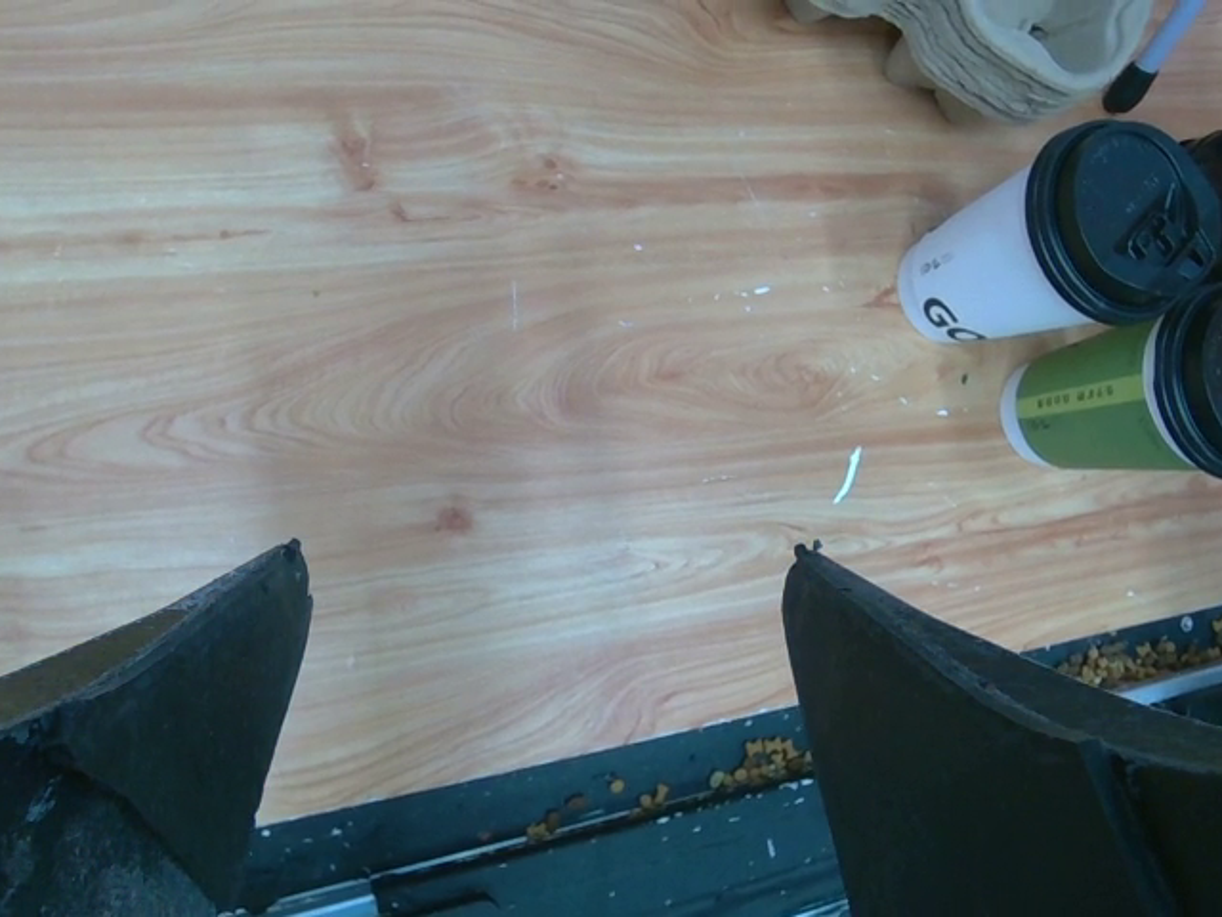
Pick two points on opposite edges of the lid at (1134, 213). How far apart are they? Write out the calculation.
Actual size ≈ 7.8 cm
Endpoints: (1083, 136), (1185, 290)
Size in pixels = √((1185 - 1083)² + (290 - 136)²) = 185 px
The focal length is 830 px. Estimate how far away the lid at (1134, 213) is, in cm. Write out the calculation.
Depth = focal length × actual size / size in pixels = 830 × 7.8 / 185 = 35.0 cm
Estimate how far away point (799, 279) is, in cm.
43.3
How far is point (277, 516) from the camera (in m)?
0.35
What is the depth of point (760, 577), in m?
0.41
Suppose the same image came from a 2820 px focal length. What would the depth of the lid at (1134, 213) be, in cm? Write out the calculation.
Depth = focal length × actual size / size in pixels = 2820 × 7.8 / 185 = 118.9 cm
